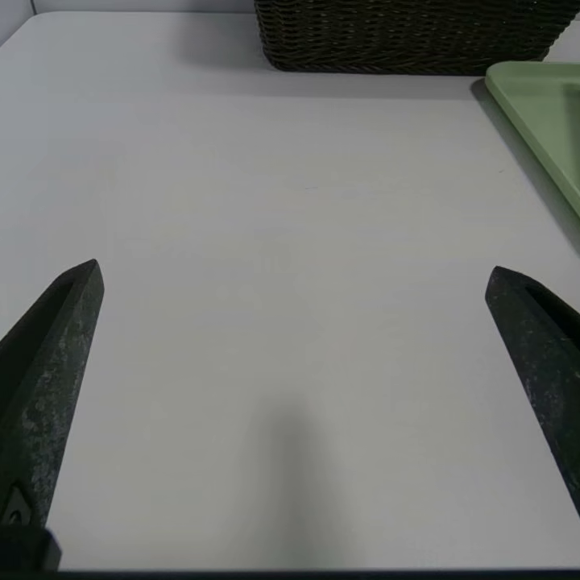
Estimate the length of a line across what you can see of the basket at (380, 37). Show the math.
True span: about 23.5 cm
Edge pixels: (261, 37), (557, 37)
Span in the image = 557 - 261 = 296 px
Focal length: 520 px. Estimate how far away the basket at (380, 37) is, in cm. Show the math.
Distance from the camera = focal length * true span / span in the image = 520 * 23.5 / 296 = 41.3 cm
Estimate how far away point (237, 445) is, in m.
0.192
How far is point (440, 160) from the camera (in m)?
0.339
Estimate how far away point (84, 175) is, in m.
0.325
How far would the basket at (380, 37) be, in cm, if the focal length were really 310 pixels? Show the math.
Distance from the camera = focal length * true span / span in the image = 310 * 23.5 / 296 = 24.6 cm
